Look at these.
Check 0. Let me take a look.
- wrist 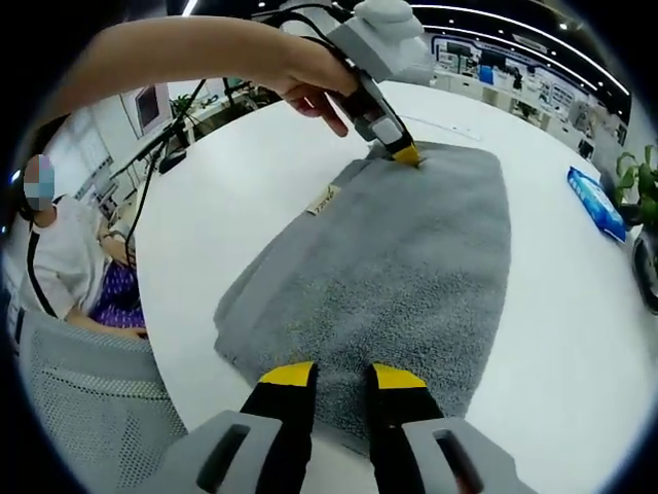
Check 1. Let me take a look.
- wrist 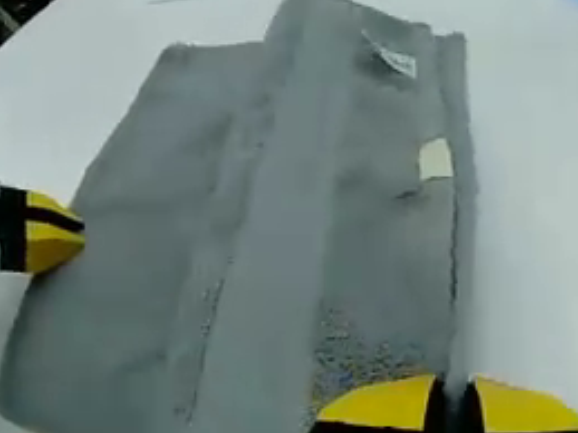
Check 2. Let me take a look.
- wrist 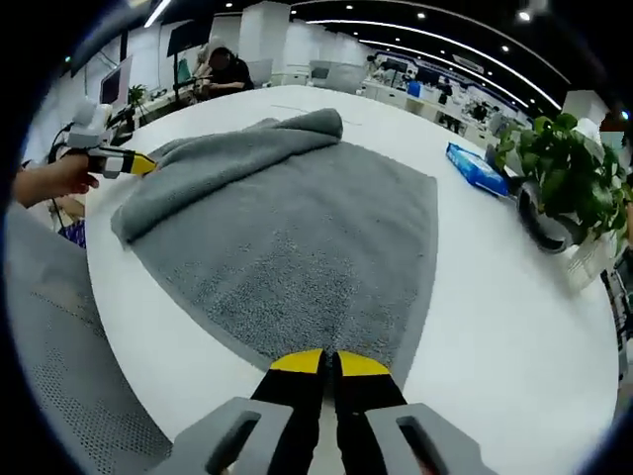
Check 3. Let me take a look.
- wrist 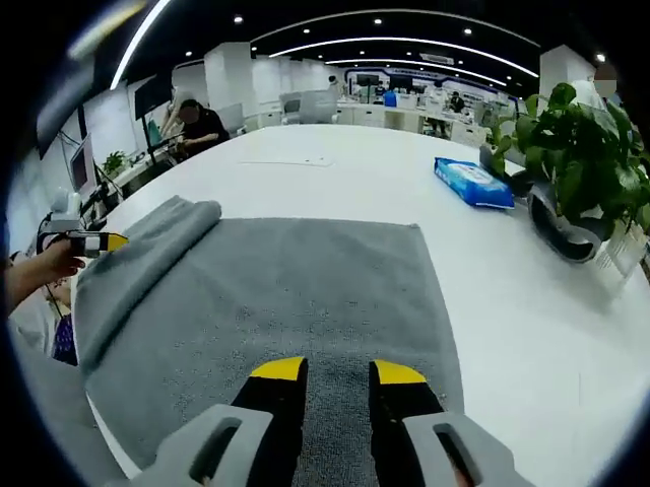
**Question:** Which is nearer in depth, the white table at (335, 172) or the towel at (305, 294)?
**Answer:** towel

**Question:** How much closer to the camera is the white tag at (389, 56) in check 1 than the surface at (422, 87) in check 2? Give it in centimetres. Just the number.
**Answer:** 169.6

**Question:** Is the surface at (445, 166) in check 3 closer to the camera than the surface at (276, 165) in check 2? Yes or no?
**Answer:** no

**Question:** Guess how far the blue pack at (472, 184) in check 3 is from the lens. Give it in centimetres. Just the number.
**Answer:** 28.6

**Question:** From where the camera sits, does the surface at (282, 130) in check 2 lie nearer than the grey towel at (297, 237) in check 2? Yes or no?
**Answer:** no

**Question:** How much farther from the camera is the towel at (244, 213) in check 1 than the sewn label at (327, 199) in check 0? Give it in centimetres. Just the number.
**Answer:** 5.5

